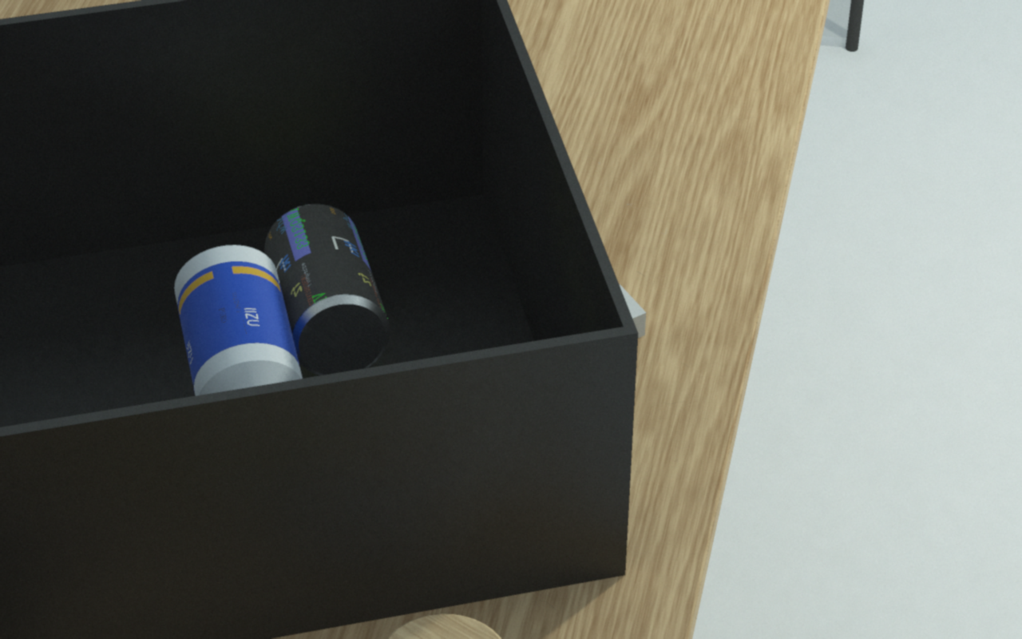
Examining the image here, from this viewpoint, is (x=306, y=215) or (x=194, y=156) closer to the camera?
(x=306, y=215)

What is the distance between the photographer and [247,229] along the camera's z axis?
1.823m

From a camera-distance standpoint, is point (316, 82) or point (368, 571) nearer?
point (368, 571)

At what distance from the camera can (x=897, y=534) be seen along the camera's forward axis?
2.640 metres

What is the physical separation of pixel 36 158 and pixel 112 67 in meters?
0.095

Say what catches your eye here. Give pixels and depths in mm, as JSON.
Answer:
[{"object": "can", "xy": [327, 290], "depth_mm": 1577}]

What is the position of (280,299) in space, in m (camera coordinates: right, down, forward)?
(-0.151, -0.013, 1.580)

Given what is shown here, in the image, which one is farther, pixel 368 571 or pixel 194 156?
pixel 194 156

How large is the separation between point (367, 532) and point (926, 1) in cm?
206.2

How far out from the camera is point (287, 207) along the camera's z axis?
1.817m

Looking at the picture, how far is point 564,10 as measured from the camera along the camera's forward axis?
2032 mm

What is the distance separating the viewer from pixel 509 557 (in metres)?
1.540

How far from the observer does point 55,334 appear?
5.708 feet

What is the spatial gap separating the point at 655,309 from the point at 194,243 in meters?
0.351

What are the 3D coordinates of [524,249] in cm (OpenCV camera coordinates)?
(1.0, -5.0, 171.5)

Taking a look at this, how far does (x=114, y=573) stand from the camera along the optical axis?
1.465 m

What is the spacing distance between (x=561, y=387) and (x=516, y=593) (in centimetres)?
18.5

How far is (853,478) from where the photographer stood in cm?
270.0
